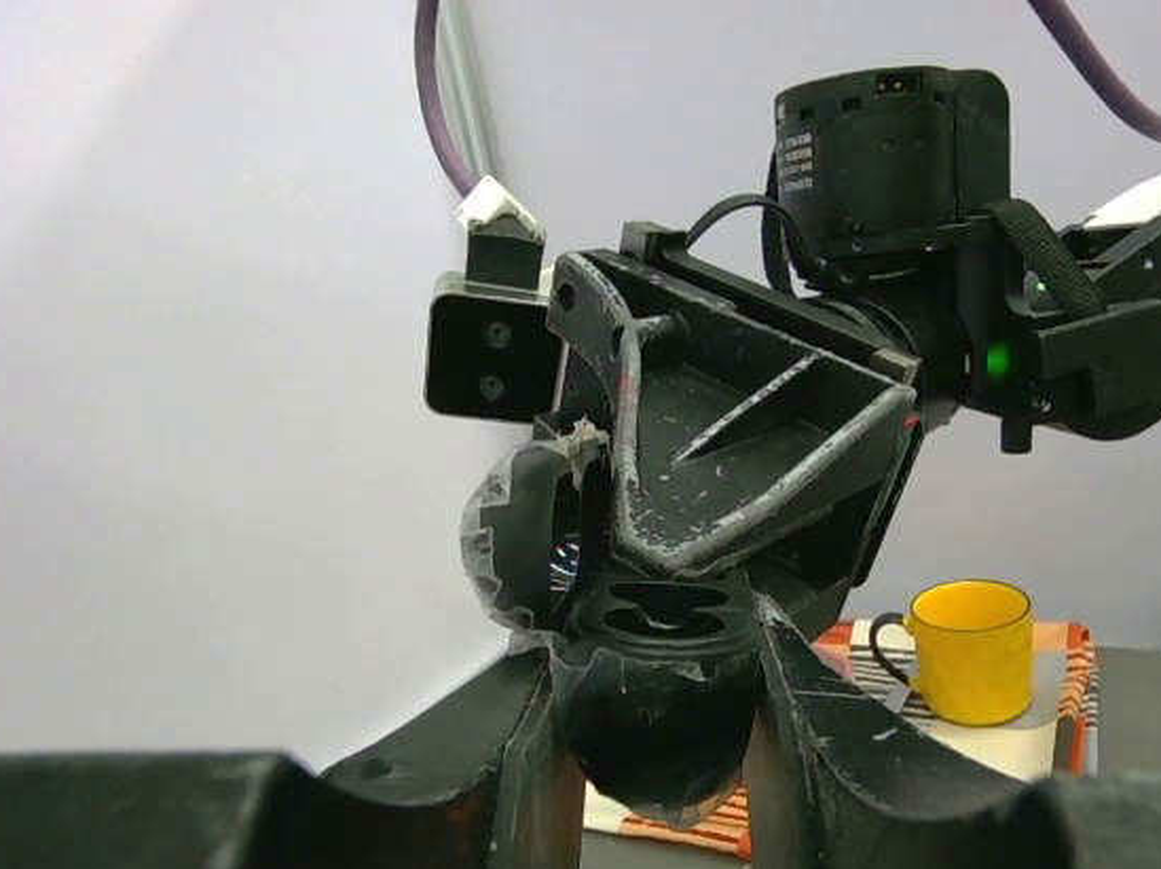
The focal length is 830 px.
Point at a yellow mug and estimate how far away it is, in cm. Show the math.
Pixel: (971, 629)
Edges: (872, 653), (1033, 653)
Apparent span = 1033 - 872 = 161 px
Physical span ≈ 13.0 cm
Depth = focal length · physical span / apparent span = 830 · 13.0 / 161 = 67.0 cm
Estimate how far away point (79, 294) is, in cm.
59.2
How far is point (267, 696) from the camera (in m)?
0.717
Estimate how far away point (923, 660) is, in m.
0.645
